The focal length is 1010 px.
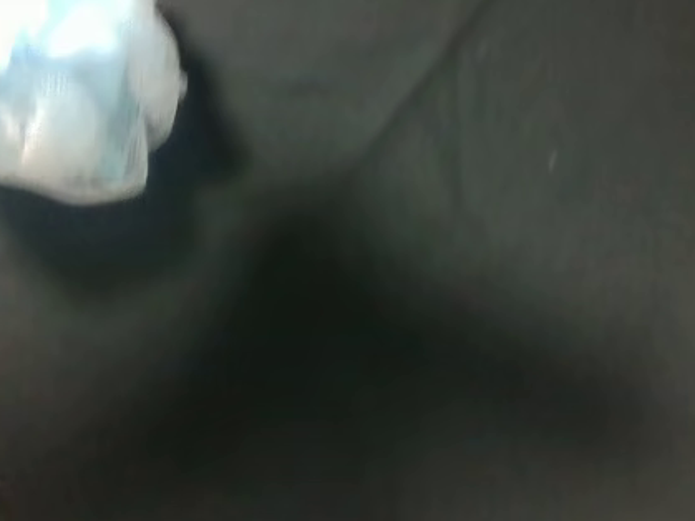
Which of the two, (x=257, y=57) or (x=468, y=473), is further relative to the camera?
(x=257, y=57)

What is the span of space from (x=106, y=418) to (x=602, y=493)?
20.7 cm

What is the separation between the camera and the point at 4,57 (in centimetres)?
36.1

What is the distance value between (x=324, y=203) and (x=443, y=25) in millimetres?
97

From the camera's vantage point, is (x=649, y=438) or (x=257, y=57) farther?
(x=257, y=57)

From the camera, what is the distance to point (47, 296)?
445 millimetres

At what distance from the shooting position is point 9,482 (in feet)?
1.412

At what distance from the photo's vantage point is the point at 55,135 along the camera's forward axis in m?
0.382

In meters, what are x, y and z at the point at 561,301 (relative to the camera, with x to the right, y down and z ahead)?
(0.090, 0.017, 0.422)

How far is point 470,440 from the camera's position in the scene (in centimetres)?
41.4

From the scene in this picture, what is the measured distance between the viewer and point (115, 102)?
0.389 meters

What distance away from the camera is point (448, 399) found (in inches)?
16.48

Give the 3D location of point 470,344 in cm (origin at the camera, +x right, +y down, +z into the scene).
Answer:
(5.1, 3.5, 42.2)

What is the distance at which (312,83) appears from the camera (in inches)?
17.81

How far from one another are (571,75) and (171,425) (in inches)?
9.03

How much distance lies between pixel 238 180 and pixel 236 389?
0.092 m

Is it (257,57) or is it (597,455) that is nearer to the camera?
(597,455)

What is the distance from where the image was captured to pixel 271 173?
1.462 feet

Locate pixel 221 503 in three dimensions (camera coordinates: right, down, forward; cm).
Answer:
(-5.2, 10.0, 42.0)

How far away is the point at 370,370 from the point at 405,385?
0.016 m

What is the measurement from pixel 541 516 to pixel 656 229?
12.8 centimetres
